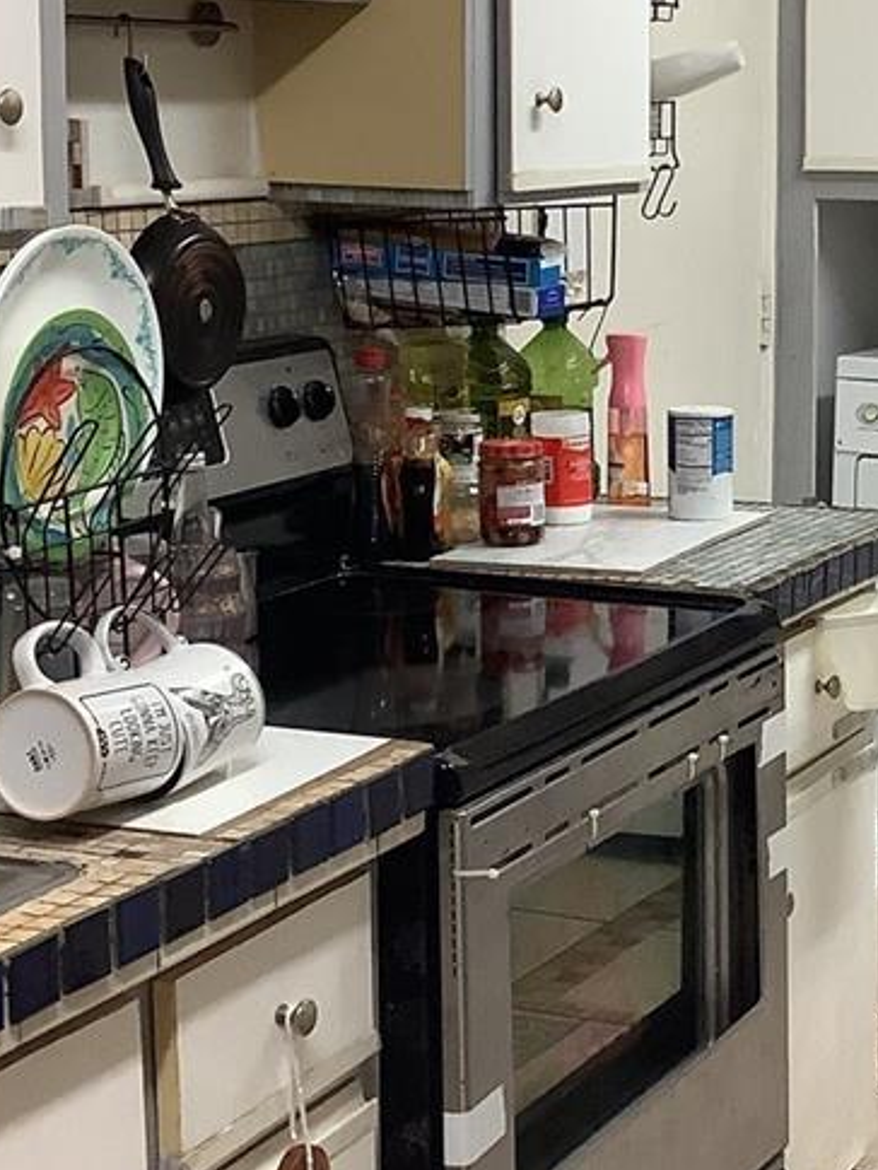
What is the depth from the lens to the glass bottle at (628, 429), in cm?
357.2
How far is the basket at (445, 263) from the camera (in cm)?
331.2
